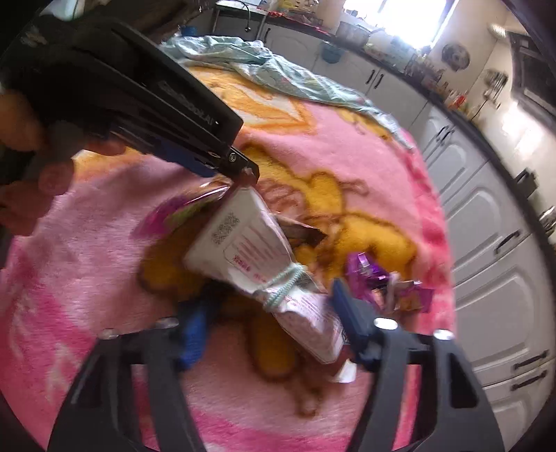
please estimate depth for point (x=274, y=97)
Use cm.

29.4

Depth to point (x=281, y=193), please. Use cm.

17.5

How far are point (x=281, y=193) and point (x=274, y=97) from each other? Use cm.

21.5

